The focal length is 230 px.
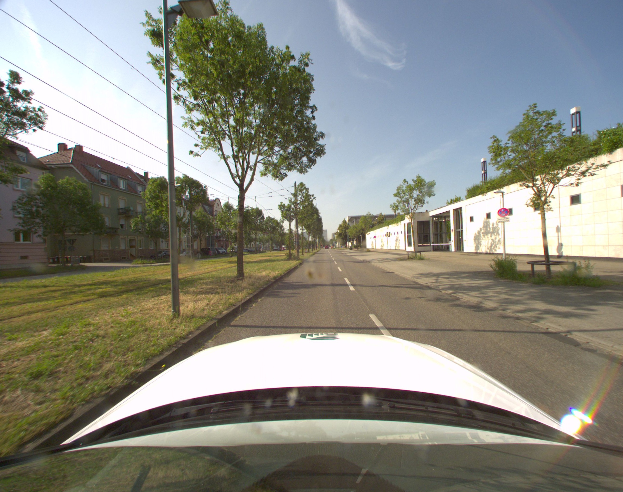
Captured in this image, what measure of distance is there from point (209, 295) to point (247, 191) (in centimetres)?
470

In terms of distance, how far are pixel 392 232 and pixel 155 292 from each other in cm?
4906

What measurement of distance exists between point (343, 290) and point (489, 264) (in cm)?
695

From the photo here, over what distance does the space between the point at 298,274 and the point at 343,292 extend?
5.08 m

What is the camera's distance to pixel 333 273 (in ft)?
40.5

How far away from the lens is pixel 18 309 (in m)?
5.75

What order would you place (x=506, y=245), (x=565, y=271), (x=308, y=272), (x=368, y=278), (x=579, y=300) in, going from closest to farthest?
(x=579, y=300), (x=565, y=271), (x=368, y=278), (x=308, y=272), (x=506, y=245)

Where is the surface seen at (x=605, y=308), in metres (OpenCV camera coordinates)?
(6.10, 1.32, 4.90)

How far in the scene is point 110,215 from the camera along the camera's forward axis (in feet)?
126

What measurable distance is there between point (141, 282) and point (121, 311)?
19.1ft

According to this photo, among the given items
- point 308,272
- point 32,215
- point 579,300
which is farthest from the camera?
point 32,215

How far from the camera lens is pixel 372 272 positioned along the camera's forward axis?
1258 cm

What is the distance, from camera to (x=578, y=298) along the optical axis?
5721mm

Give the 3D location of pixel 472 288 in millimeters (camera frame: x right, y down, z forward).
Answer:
(5160, 1418, 7666)

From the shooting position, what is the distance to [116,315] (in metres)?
4.59

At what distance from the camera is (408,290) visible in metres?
7.77

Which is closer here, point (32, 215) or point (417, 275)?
point (417, 275)

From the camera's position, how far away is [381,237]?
61324 mm

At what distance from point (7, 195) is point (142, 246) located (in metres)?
19.8

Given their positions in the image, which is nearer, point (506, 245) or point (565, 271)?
point (565, 271)

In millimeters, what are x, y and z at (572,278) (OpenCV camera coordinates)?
(8111, 1055, 7378)

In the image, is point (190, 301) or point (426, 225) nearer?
point (190, 301)

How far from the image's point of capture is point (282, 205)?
71.7 feet
